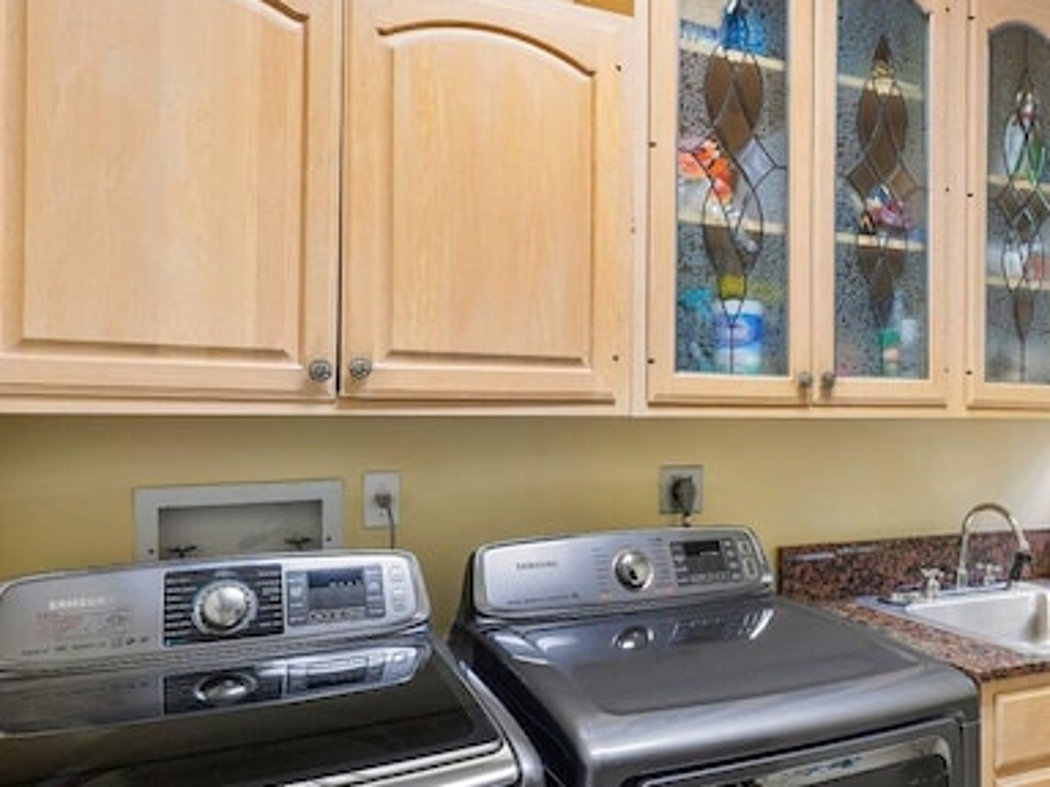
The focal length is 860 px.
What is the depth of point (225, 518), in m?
1.584
